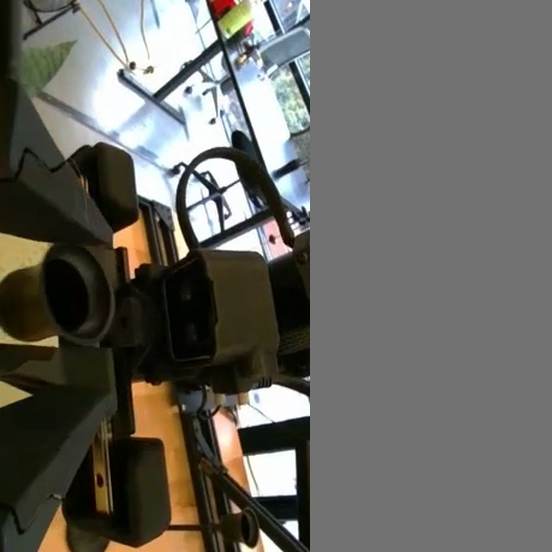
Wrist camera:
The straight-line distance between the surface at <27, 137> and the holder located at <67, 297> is 2.7 inches.
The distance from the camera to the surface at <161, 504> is 6.8 inches.
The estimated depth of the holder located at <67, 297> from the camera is 4.8 inches.
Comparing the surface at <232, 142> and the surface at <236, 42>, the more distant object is the surface at <232, 142>.
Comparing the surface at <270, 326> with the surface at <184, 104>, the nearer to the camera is the surface at <270, 326>.
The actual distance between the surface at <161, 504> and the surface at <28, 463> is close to 5.0 inches.
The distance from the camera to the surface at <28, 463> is 2.7 inches.
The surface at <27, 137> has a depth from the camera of 2.4 inches.
